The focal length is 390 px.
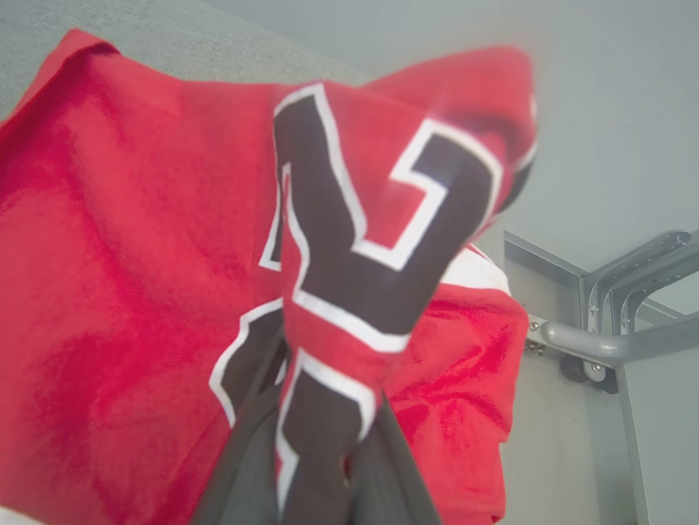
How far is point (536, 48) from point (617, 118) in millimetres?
136

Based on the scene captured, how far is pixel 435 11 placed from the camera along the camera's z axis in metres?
0.473

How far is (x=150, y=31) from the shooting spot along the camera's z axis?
22.8cm

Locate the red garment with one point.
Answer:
[79,298]

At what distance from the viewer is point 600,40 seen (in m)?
0.452

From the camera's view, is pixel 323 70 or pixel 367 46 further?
pixel 367 46

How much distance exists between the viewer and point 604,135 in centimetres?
53.1

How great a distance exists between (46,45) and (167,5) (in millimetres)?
92

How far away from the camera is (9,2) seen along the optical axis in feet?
0.634

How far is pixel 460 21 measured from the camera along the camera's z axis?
47.7 centimetres

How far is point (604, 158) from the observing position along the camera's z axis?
0.555m

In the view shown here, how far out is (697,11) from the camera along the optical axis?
15.81 inches

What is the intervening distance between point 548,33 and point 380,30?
194mm

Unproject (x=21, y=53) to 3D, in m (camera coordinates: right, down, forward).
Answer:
(-0.168, -0.108, 0.180)

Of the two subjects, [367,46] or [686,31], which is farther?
[367,46]

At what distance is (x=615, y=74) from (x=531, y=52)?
0.317 feet

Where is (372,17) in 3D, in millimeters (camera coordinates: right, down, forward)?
(29, -306, 493)
